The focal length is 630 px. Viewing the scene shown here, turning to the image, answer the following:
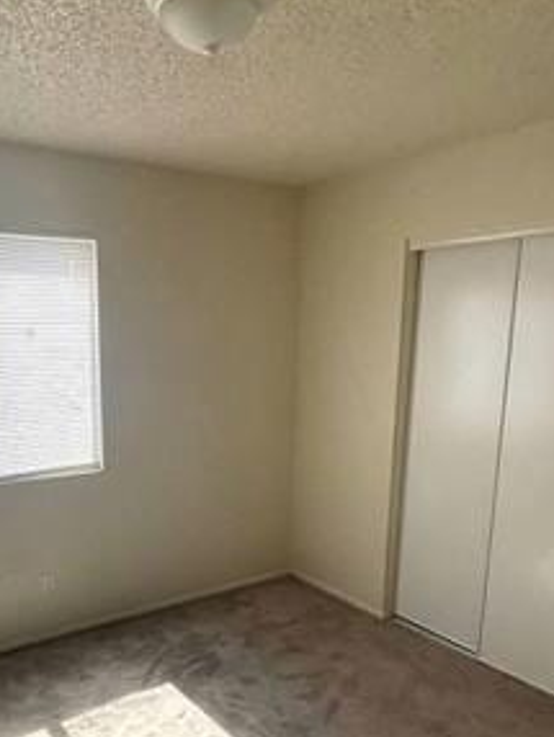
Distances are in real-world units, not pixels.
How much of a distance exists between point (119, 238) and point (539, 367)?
2.02 metres

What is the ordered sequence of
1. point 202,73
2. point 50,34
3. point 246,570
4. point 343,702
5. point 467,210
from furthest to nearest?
point 246,570
point 467,210
point 343,702
point 202,73
point 50,34

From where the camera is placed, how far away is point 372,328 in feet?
11.8

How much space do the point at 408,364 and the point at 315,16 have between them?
1915 mm

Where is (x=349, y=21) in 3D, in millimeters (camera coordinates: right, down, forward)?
(173, -928, 1943)

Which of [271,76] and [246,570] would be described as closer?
[271,76]

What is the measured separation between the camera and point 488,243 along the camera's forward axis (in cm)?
313

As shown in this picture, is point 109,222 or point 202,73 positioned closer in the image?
point 202,73

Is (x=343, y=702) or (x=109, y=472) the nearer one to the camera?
(x=343, y=702)

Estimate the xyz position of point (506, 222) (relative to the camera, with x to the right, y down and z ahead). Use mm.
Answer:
(942, -585, 2999)

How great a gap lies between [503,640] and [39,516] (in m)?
2.30

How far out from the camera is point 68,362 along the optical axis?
10.0 ft

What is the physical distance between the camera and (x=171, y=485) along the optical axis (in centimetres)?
346

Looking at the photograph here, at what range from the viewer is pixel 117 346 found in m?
3.20

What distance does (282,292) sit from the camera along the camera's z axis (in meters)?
3.93

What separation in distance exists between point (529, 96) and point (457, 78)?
37cm

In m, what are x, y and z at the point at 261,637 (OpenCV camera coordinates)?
(-0.09, 1.41, 3.16)

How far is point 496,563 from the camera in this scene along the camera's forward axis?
305cm

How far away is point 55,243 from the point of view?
9.87ft

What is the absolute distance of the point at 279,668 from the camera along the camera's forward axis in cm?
286

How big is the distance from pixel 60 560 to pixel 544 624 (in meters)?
2.29

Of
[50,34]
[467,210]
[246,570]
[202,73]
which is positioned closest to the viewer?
[50,34]

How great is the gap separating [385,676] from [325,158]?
2500 mm
